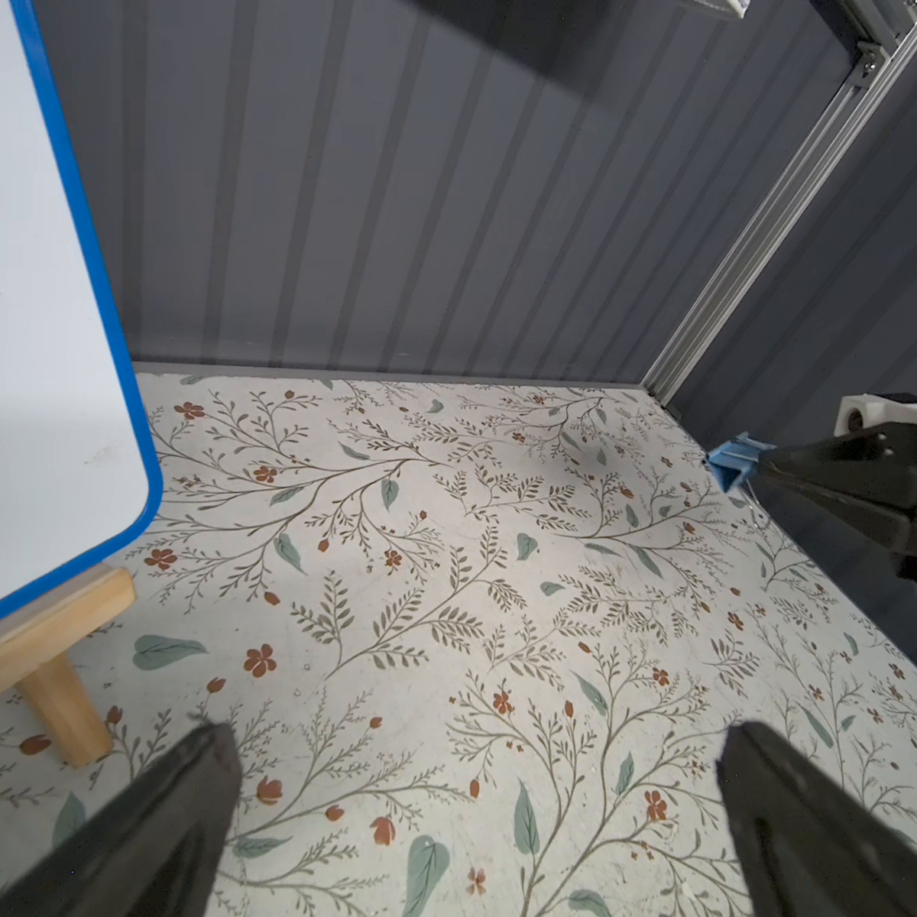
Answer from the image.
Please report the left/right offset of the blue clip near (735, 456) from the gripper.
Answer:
17.5 centimeters right
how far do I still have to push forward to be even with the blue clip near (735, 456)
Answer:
24.5 centimeters
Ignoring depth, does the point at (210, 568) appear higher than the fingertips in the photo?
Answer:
yes
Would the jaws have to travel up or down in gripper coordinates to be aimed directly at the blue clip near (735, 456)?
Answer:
down
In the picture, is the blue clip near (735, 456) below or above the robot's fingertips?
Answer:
above
